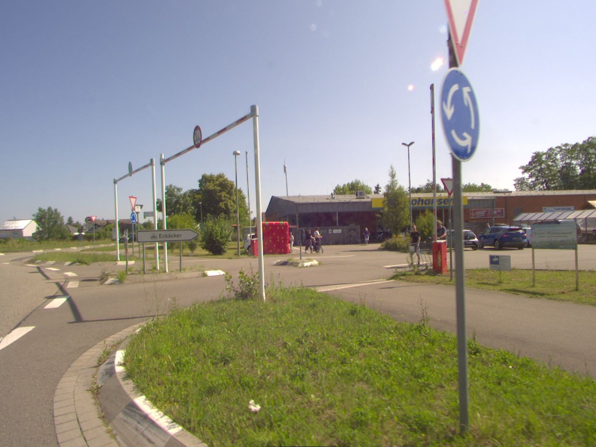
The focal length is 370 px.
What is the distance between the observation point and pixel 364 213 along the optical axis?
46.9 meters

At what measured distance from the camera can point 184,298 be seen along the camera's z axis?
843 cm

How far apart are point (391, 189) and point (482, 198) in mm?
18967

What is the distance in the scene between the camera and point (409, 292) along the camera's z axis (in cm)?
900

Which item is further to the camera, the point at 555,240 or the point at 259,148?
the point at 555,240

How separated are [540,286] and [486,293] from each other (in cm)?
205

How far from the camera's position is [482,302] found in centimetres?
767

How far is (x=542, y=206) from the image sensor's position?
51.1 metres

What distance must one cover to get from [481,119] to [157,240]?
11.4 m

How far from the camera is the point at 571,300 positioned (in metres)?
7.62

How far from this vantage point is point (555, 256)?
707 inches

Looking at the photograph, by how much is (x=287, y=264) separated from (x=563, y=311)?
1089 centimetres

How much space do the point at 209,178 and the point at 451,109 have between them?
66724 mm

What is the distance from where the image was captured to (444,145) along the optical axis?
2.26 metres

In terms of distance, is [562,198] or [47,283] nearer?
[47,283]

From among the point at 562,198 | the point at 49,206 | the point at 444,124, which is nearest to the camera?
the point at 444,124

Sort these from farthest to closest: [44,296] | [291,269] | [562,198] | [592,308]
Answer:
[562,198]
[291,269]
[44,296]
[592,308]

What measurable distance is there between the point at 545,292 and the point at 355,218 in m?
38.0

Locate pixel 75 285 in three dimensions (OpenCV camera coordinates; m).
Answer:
(-6.35, 1.70, 10.51)

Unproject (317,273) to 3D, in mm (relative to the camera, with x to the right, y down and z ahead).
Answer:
(698, 1717, 13034)

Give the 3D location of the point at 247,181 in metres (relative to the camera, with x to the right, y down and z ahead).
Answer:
(-2.92, -2.36, 21.51)

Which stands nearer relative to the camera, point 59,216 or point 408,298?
point 408,298

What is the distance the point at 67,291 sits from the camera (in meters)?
9.31
